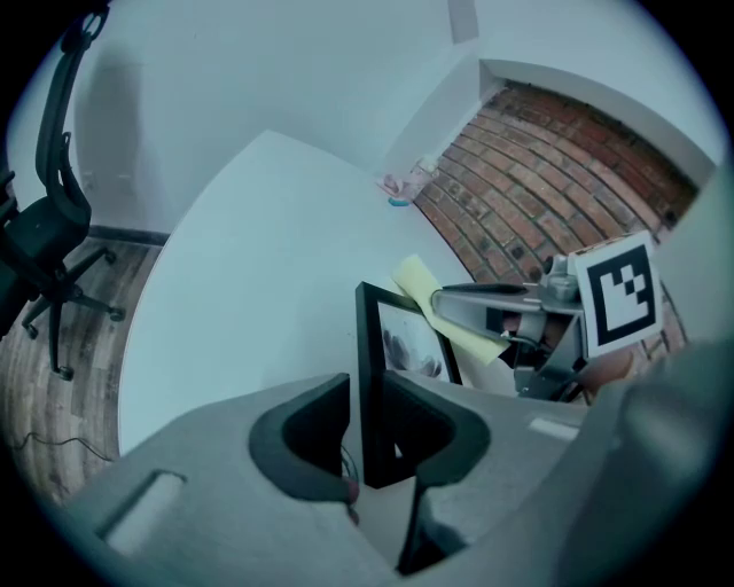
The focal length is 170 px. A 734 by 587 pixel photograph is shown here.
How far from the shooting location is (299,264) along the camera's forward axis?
0.145m

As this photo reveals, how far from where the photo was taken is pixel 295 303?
121 mm

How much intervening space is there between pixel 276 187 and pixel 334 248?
128mm

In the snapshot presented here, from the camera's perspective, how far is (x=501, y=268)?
0.406 m

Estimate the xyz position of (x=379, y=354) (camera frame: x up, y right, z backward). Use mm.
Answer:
(-45, 8, -118)

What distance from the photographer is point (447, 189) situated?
55.5 centimetres

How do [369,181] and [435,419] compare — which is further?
[369,181]

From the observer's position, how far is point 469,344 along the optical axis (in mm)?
147

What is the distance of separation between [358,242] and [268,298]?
0.141 meters

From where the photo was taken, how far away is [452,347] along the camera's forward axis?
0.189m

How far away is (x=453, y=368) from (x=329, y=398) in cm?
13.4

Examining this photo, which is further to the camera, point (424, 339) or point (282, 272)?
point (424, 339)

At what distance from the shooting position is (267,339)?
9.5cm

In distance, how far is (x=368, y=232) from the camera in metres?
0.258

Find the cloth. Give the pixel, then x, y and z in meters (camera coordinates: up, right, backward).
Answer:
(431, 291), at (-0.001, 0.071, -0.184)

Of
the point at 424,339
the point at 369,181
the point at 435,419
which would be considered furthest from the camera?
the point at 369,181

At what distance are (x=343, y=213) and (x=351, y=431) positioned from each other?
10.31 inches

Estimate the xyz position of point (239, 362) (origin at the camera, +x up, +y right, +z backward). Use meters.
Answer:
(-0.040, -0.070, -0.079)
